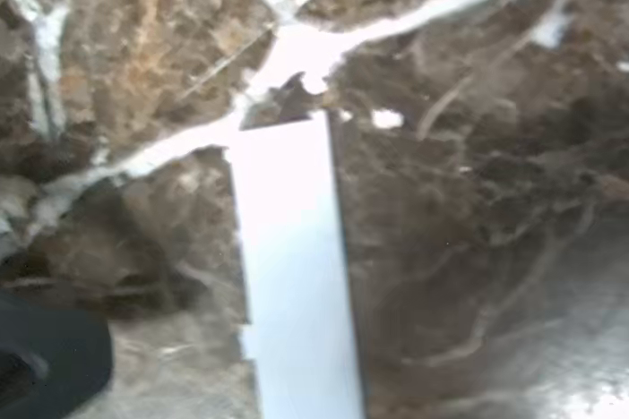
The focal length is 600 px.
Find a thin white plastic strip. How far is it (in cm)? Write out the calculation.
Pixel: (299, 335)
Edge pixels: (242, 347), (353, 334)
Size in the image = √((353 − 242)² + (347 − 334)²) = 112 px
Actual size ≈ 2.7 cm
Depth = focal length × actual size ÷ size in the image = 600 × 2.7 ÷ 112 = 14.5 cm
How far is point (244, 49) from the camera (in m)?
0.149
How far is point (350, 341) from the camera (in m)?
0.145
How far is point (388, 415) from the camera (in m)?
0.143
